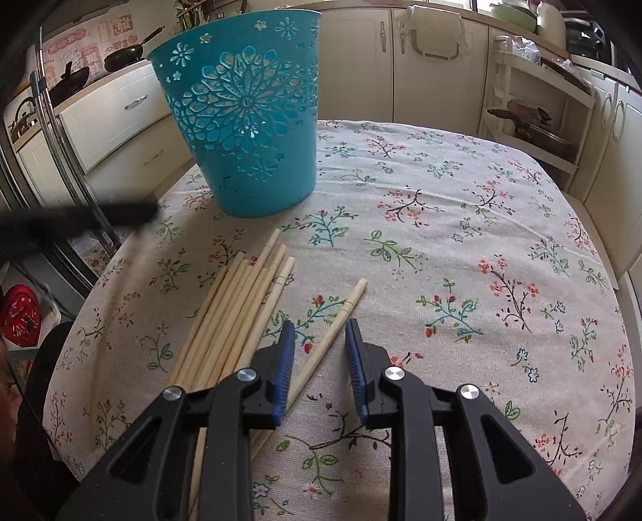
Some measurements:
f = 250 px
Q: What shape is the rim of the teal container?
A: Round
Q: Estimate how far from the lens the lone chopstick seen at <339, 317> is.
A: 5.3in, roughly.
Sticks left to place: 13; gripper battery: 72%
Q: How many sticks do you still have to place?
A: 13 sticks
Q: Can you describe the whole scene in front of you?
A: You are in a kitchen, facing a table covered with a white cloth printed with flowers and leafy sprigs. A teal container with a floral pattern and several pale wooden sticks are on the table, with your dark gripper jaws in front. White cupboards, pans and a shelf unit stand in the background.
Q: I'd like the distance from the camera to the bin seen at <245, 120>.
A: Roughly 5.2in.
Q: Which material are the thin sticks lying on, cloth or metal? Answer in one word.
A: Cloth
